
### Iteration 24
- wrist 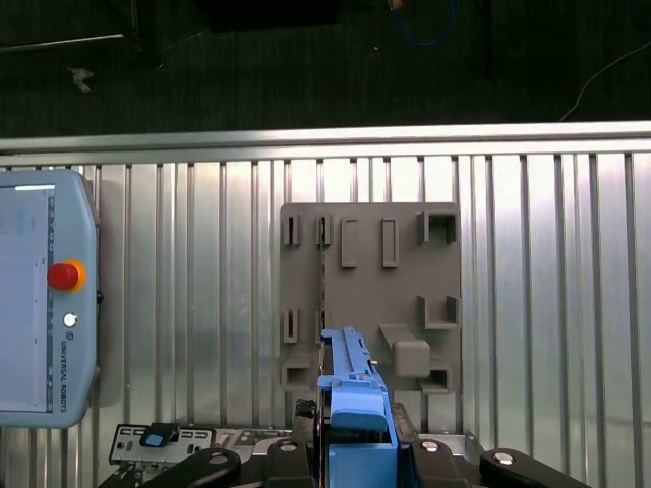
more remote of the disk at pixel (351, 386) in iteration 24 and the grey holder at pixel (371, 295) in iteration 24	grey holder
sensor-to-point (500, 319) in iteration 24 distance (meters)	0.467

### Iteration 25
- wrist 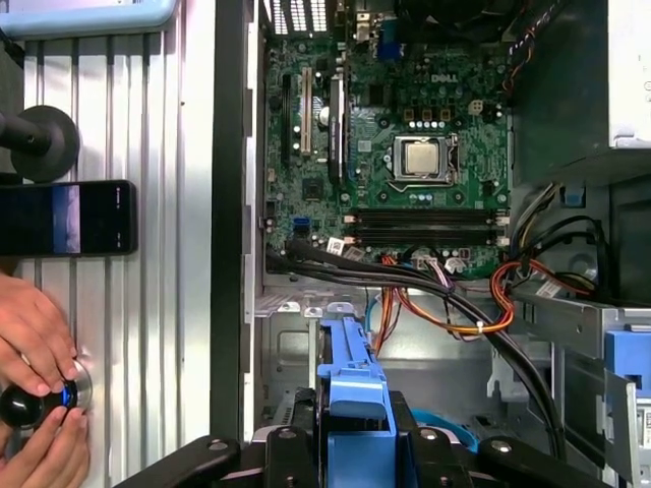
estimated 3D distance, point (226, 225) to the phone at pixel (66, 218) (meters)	0.271
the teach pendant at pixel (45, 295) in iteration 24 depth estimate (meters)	0.456
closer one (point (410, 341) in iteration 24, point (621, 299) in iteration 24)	point (410, 341) in iteration 24
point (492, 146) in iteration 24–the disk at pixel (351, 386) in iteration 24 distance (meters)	0.417
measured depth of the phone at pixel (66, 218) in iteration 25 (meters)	0.422
